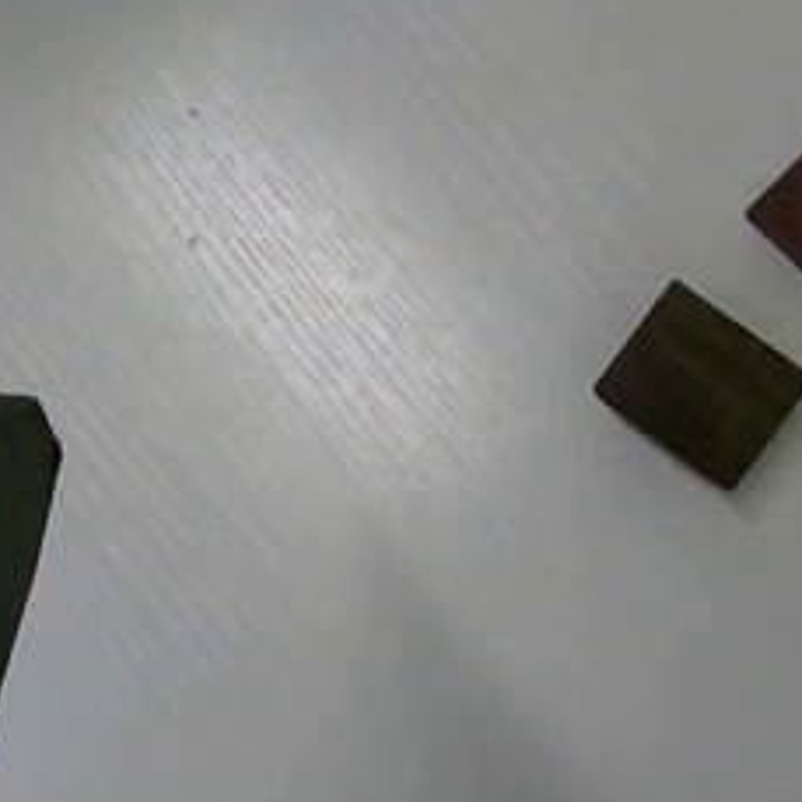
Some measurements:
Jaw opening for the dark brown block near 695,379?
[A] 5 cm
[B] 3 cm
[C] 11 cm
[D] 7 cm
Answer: [B] 3 cm
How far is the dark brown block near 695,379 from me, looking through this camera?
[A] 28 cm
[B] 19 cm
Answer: [A] 28 cm
